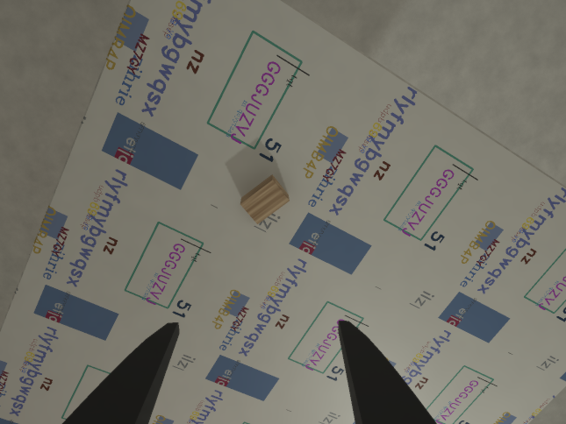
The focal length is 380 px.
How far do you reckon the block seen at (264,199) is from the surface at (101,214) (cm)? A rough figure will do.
approx. 17 cm

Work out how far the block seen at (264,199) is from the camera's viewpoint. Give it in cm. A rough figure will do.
approx. 38 cm

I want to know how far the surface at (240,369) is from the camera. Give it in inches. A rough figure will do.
approx. 19 in

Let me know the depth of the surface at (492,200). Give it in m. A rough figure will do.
approx. 0.41 m

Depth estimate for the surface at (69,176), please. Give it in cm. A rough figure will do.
approx. 38 cm

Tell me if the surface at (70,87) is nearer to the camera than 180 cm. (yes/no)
yes

